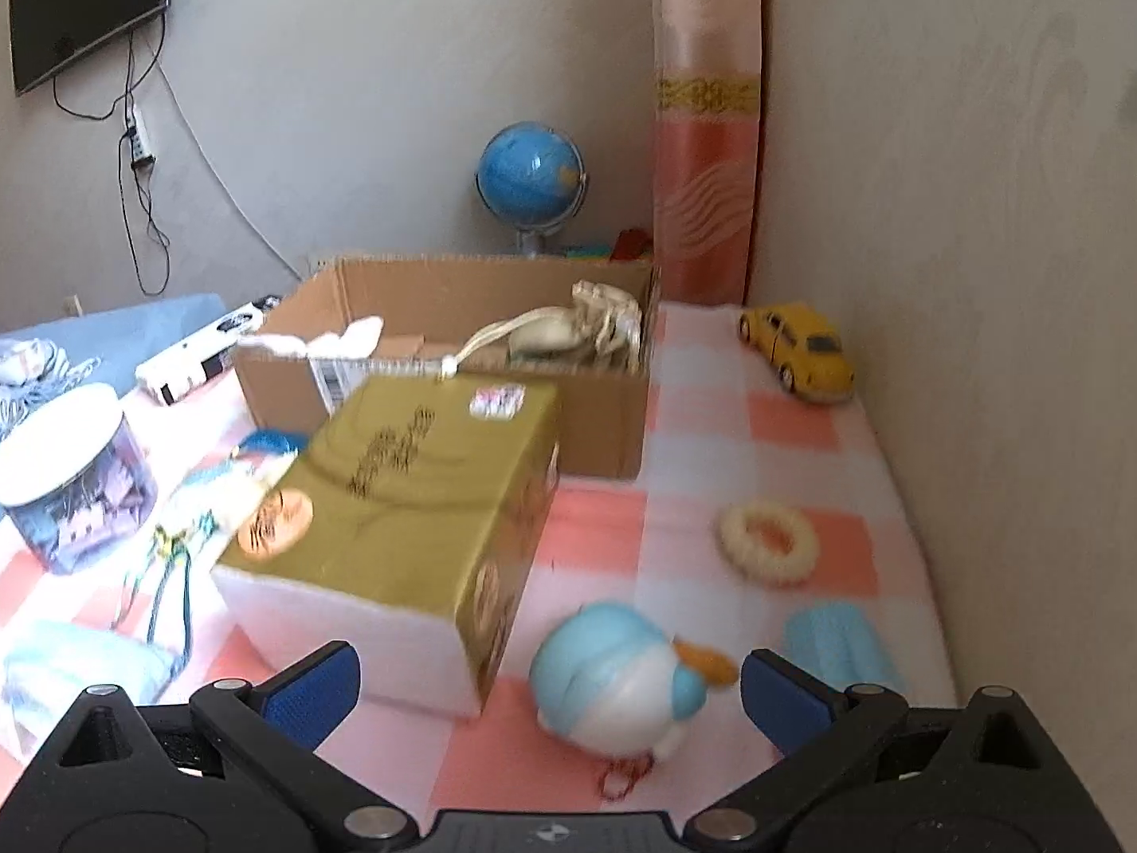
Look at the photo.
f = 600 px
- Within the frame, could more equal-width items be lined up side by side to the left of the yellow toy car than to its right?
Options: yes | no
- yes
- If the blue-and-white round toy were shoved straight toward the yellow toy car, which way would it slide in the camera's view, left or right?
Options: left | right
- right
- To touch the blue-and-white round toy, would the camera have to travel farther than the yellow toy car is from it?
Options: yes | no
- no
